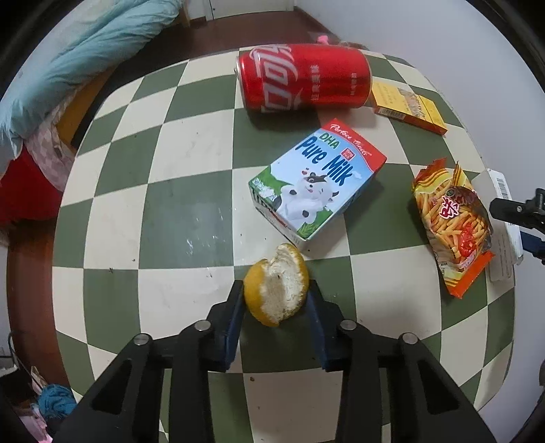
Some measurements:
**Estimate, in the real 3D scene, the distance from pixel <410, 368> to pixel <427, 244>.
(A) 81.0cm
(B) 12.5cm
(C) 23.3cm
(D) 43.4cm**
(B)

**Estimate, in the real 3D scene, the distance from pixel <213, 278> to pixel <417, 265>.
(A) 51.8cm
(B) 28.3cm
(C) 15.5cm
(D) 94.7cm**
(C)

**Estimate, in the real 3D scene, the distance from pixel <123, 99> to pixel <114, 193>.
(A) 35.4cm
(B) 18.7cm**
(B)

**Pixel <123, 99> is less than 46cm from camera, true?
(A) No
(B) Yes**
(B)

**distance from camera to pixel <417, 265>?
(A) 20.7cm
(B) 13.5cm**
(B)

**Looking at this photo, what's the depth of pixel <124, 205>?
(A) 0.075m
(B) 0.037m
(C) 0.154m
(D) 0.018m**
(C)

